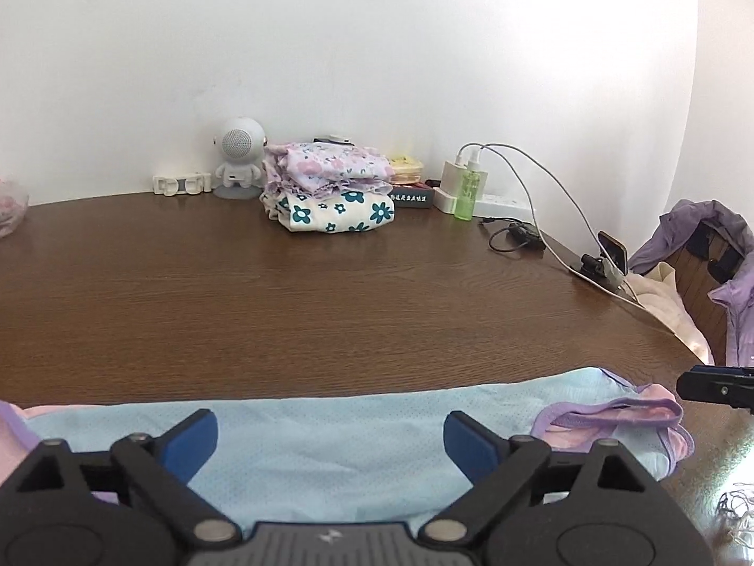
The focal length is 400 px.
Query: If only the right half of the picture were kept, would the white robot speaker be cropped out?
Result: yes
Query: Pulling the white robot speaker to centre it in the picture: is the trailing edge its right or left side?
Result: left
